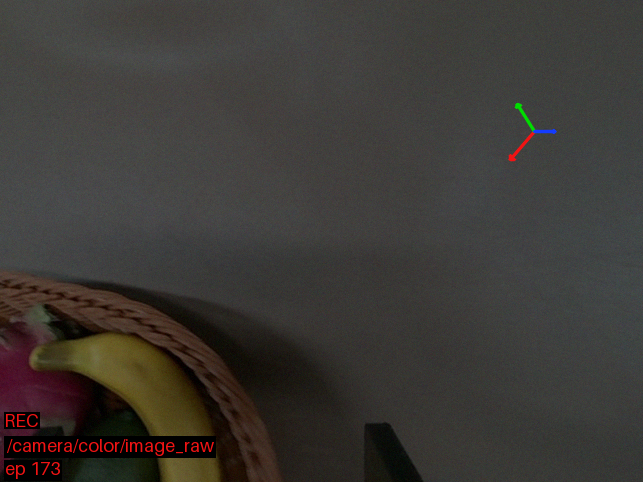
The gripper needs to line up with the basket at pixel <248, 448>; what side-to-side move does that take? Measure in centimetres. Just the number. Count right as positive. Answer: 1.1
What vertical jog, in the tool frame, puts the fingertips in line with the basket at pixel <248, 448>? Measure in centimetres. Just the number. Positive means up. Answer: -5.6
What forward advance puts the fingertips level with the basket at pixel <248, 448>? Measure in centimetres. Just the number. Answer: 9.8
